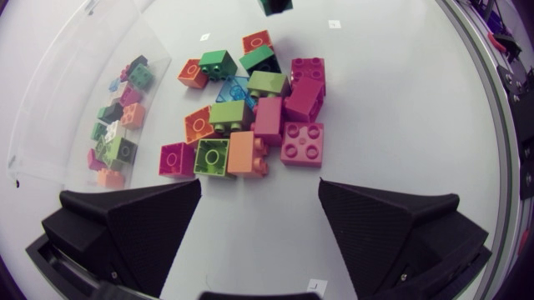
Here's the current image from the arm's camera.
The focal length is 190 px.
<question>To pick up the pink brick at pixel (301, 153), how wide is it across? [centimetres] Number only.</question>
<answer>2.9</answer>
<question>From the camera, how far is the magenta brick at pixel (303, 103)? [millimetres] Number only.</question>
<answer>137</answer>
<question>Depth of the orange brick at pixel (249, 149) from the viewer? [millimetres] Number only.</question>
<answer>138</answer>
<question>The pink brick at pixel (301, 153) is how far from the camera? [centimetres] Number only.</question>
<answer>13.7</answer>
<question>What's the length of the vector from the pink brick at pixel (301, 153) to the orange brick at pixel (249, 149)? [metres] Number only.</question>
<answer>0.039</answer>
